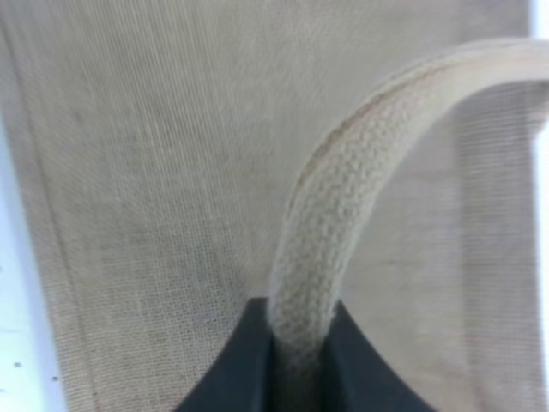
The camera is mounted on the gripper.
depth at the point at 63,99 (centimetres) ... 15.7
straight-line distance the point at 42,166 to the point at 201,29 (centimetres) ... 6.4
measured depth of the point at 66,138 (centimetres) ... 15.9
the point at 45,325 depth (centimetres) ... 16.3
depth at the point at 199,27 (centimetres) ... 15.8
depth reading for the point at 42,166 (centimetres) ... 16.0
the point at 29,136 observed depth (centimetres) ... 15.8
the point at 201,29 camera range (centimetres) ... 15.8
